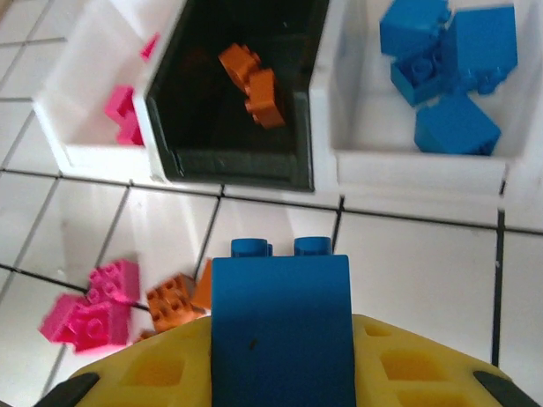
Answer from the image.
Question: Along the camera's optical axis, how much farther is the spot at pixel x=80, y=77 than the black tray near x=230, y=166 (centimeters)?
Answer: 7.2 centimetres

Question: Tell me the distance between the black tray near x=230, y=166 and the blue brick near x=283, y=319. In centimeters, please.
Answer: 18.6 centimetres

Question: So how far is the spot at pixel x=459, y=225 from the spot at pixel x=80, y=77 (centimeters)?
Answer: 33.9 centimetres

